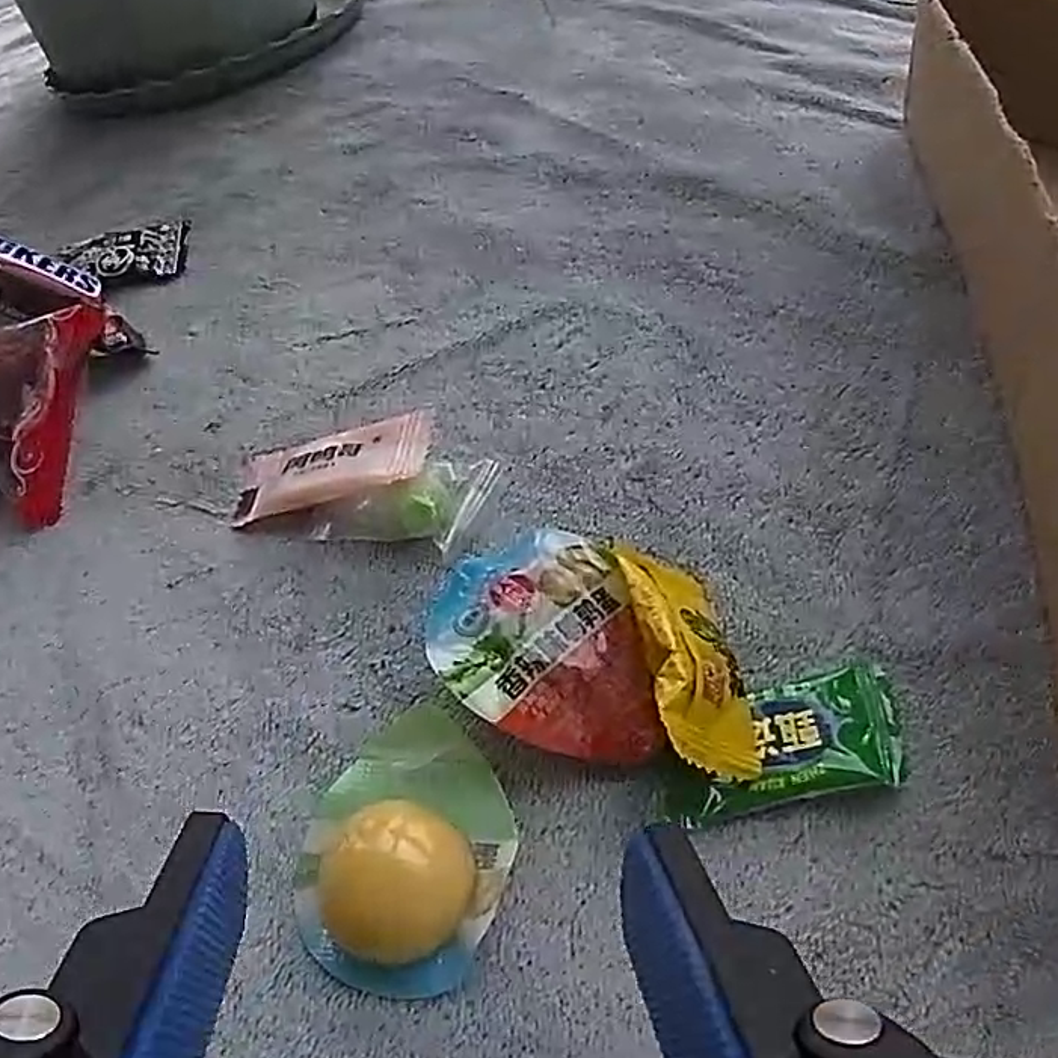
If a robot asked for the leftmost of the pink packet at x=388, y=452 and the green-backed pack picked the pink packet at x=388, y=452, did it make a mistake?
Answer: No.
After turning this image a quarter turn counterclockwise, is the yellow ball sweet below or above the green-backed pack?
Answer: Below.
